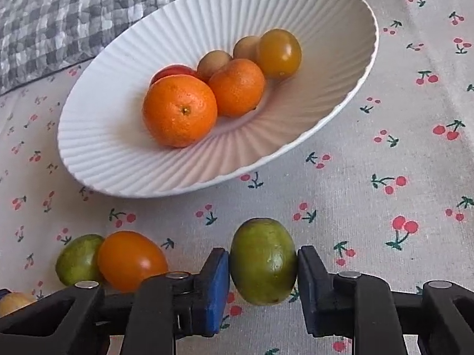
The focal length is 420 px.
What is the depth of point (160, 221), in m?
0.23
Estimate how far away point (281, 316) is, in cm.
17.2
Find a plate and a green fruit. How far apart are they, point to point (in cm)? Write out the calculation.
Plate: at (131, 156), depth ≈ 23.6 cm
Green fruit: at (262, 261), depth ≈ 12.9 cm
Difference in the image plane ≈ 8.5 cm
Depth difference = 23.6 - 12.9 = 10.7 cm
Distance = √(difference in the image plane² + depth difference²) = √(8.5² + 10.7²) = 13.7 cm
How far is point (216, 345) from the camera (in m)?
0.17
